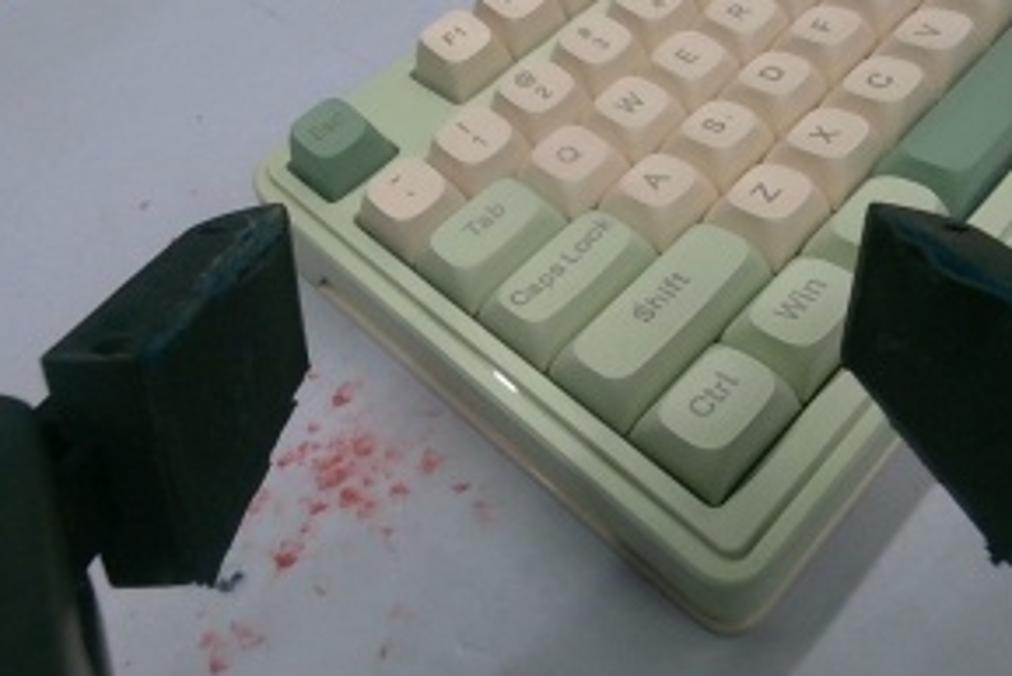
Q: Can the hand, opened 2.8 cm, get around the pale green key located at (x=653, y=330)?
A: yes
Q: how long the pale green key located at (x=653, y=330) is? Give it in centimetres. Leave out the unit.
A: 4.1
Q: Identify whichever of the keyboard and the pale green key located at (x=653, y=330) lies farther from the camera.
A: keyboard
